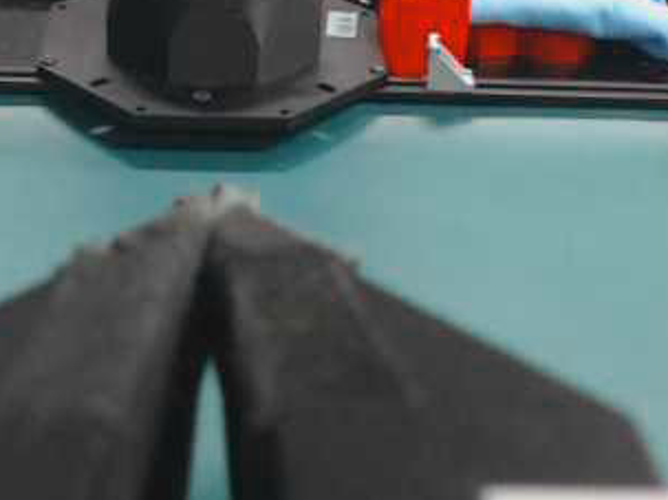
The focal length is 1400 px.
Give me the depth of pixel [543, 20].
=> 83.7 centimeters
What depth would a depth sensor at the camera report for pixel [212, 69]?
=> 71.1 centimeters
Pixel [408, 14] — depth?
=> 79.0 centimeters
In three-dimensional space, how far apart are pixel [212, 69] and pixel [397, 120]?
=> 12.4 centimeters
Checking: how far is pixel [397, 120] from my camera right now?
=> 78.6 centimeters
Need depth of pixel [419, 16] from the camera.
=> 78.6 centimeters
Report the depth value at pixel [431, 1].
=> 77.9 centimeters
How far away from the viewer does pixel [587, 38] sit?
=> 85.5 centimeters
